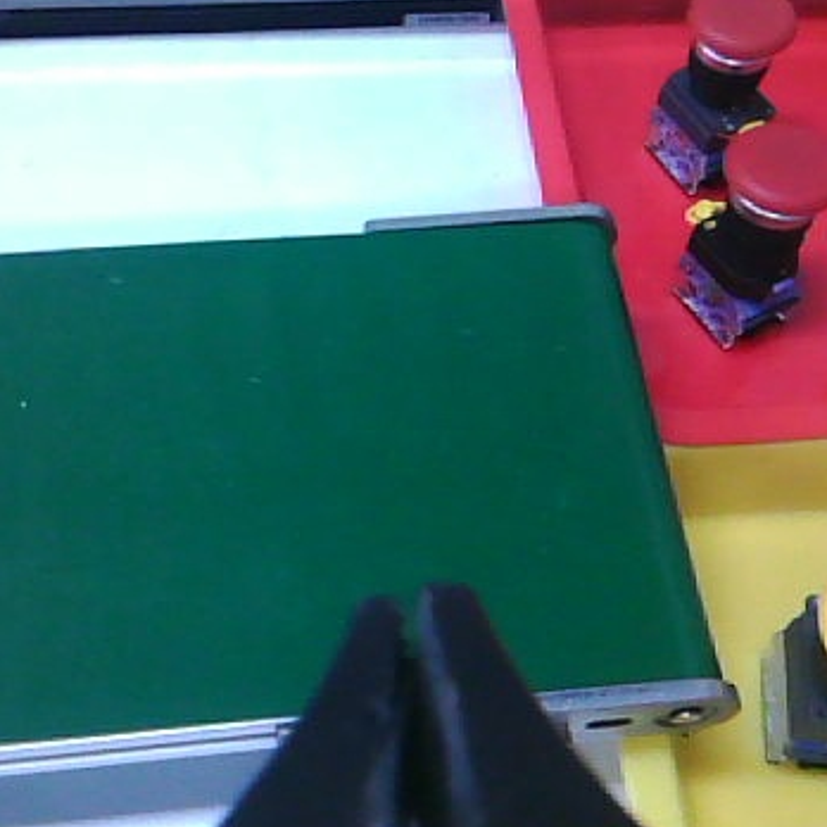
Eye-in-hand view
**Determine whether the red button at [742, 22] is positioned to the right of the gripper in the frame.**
Yep.

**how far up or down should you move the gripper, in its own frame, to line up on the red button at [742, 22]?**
0.039 m up.

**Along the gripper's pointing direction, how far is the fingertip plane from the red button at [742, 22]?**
0.328 m.

